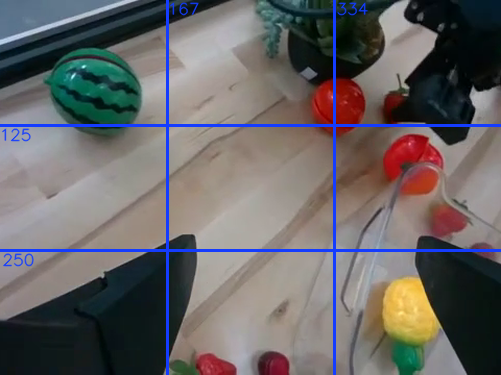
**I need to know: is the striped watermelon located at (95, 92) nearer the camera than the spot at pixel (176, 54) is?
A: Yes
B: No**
A: Yes

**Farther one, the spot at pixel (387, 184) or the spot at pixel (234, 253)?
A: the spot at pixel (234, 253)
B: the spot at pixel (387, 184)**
B: the spot at pixel (387, 184)

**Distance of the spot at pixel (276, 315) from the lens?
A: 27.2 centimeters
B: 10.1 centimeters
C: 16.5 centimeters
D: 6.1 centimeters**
A: 27.2 centimeters

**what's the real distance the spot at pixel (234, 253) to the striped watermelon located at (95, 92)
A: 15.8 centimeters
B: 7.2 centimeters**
A: 15.8 centimeters

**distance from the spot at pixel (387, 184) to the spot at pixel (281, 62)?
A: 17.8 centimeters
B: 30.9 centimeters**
A: 17.8 centimeters

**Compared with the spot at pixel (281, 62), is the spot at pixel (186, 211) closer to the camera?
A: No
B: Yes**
B: Yes

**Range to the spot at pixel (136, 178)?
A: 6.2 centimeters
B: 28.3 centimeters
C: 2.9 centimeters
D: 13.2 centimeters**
B: 28.3 centimeters

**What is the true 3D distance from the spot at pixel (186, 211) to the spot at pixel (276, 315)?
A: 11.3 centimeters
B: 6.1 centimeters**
A: 11.3 centimeters

